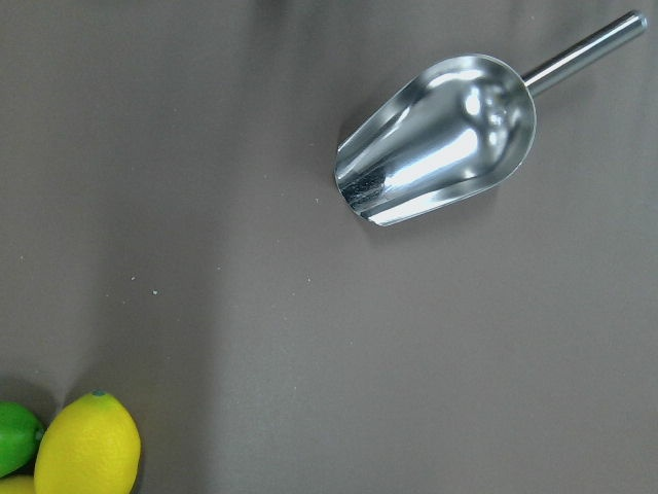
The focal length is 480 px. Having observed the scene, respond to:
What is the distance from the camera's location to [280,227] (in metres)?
0.369

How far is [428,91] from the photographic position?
0.341 m

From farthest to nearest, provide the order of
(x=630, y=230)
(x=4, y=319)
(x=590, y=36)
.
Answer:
(x=630, y=230) > (x=4, y=319) > (x=590, y=36)

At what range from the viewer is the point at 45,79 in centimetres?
34.8

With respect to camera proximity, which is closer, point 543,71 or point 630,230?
point 543,71

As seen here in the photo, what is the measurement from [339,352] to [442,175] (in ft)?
0.519

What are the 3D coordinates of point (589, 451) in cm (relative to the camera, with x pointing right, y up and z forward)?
(21.8, -17.3, 39.9)

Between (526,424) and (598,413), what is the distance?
6.3 centimetres

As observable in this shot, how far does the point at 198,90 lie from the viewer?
358mm

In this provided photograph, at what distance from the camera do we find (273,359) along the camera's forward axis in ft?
1.224

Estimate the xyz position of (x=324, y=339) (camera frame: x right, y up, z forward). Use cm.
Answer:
(-0.5, -7.4, 37.6)

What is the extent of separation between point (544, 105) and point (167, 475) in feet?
1.372

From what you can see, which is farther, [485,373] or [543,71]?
[485,373]

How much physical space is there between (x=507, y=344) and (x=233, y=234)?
23.7cm

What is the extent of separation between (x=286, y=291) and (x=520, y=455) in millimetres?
238

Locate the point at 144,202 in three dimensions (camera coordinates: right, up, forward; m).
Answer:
(-0.140, 0.033, 0.359)

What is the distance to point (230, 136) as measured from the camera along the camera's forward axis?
362 millimetres

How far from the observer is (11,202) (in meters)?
0.351

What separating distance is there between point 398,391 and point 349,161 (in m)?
0.187

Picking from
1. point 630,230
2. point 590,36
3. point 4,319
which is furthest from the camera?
point 630,230

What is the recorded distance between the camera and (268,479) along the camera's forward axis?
377 mm

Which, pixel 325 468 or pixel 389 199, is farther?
pixel 325 468

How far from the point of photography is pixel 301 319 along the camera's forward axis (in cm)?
37.3
